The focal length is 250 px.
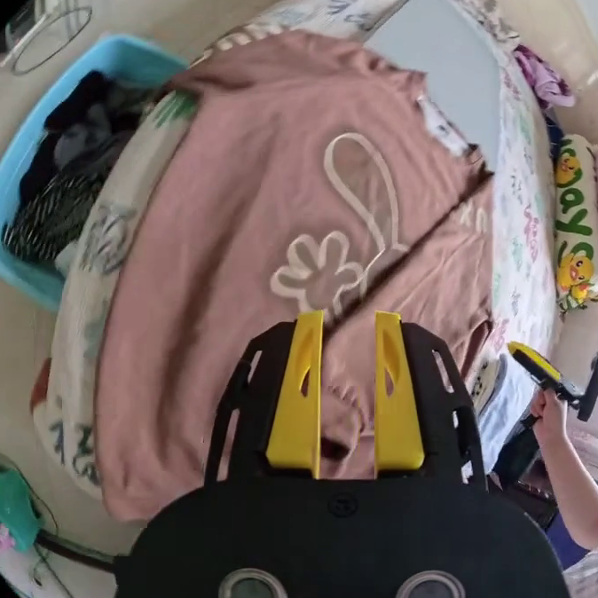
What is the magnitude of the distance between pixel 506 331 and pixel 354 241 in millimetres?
618

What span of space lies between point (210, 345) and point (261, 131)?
0.802ft

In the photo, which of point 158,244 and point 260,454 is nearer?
point 260,454

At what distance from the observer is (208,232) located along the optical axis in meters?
0.25

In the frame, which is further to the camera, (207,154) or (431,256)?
(431,256)

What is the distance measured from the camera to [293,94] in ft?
0.87

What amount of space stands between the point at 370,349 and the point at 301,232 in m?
0.16

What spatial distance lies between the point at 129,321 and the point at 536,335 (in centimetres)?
129.7

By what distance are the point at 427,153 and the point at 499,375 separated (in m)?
0.57

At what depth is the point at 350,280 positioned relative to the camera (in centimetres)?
30.4

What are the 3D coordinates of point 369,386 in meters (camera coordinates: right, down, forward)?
(0.092, 0.117, 0.310)

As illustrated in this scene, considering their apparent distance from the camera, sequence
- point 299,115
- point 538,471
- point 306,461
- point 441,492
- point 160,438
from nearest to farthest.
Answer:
1. point 441,492
2. point 306,461
3. point 160,438
4. point 299,115
5. point 538,471

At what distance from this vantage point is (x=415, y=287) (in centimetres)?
31.9

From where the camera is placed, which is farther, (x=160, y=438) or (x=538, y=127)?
(x=538, y=127)

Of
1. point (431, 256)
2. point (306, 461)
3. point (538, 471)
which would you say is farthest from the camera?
point (538, 471)

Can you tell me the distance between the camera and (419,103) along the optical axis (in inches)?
13.84

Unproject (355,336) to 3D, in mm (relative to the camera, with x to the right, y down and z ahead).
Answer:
(67, 45, 290)

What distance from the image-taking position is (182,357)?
0.788 ft

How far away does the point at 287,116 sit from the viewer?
266mm

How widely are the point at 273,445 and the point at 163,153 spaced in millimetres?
308

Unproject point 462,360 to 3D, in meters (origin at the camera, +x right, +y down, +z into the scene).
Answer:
(0.326, 0.125, 0.419)

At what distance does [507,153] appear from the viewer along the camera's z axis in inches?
21.00

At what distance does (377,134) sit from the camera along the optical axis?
315 millimetres
